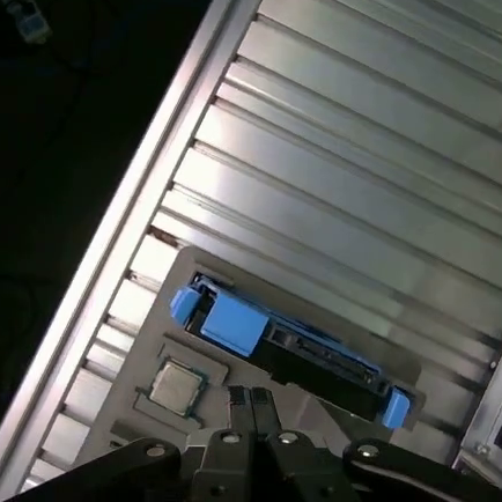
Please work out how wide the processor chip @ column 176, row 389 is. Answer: 0.035 m.
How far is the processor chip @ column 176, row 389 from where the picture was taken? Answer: 0.347 m.
